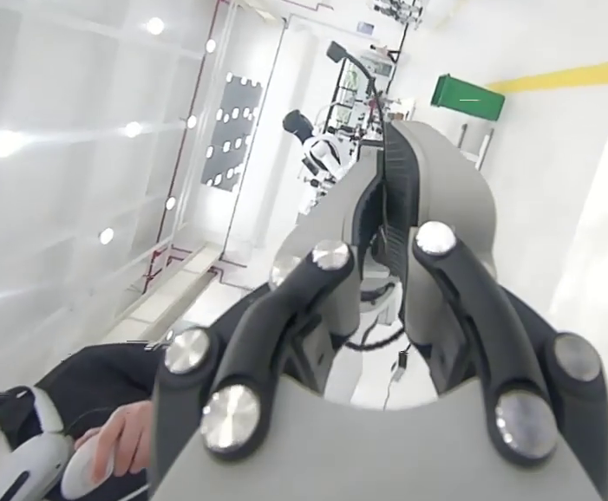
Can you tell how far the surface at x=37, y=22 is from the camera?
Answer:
4.33 m.
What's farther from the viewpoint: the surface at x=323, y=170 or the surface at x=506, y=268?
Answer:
The surface at x=323, y=170.
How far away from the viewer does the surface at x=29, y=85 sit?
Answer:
4.59 m.
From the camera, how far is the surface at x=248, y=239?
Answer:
8.11 m.
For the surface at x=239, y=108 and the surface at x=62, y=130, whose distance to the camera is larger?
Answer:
The surface at x=239, y=108.
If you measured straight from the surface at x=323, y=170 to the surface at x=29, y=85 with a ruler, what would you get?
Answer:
3.80 m.
